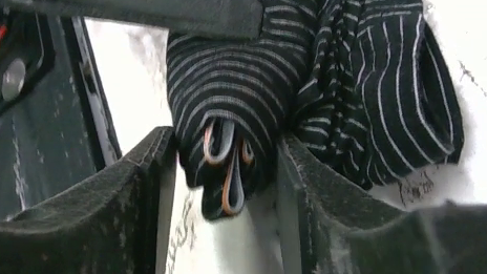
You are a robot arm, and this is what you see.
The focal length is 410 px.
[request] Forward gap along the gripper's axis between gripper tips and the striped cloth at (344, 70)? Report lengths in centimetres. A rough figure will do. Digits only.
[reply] 1
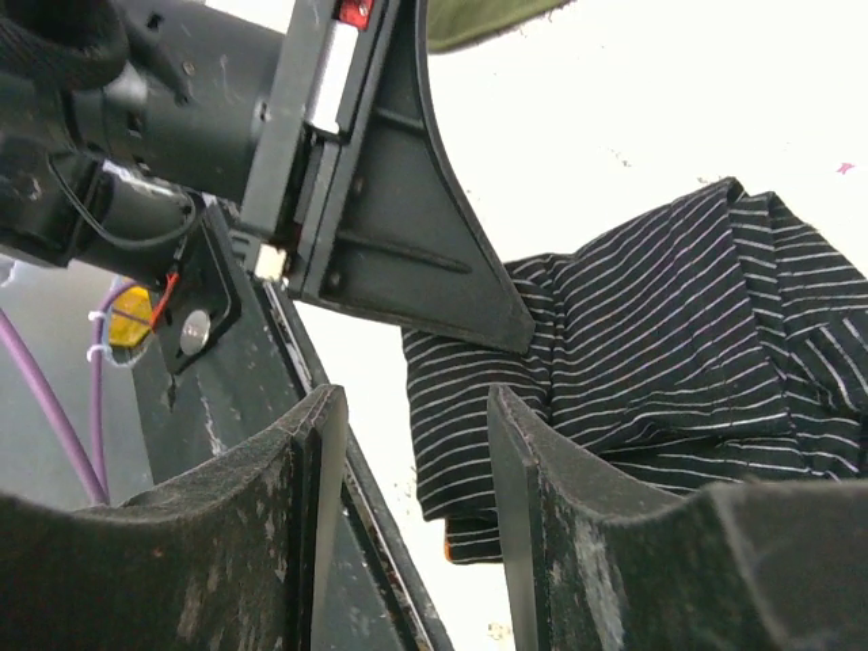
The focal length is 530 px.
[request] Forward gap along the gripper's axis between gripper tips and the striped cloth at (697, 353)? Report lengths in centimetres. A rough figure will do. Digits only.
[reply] 2
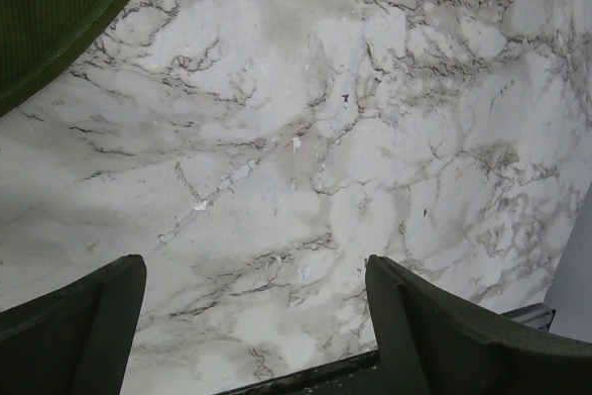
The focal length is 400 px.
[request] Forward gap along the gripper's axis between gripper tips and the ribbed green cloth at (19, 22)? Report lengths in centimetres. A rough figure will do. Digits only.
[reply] 6
